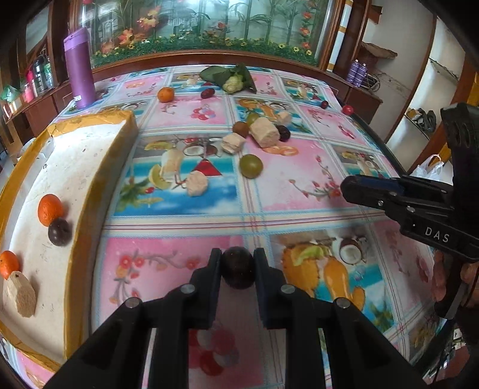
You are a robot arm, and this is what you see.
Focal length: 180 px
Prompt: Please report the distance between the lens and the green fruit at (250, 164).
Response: about 18.2 cm

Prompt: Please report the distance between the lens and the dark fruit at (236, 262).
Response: about 10.5 cm

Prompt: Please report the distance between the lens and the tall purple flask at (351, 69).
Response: about 87.9 cm

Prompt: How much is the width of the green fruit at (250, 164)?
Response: about 2.4 cm

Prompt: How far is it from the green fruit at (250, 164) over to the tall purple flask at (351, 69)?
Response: about 147.3 cm

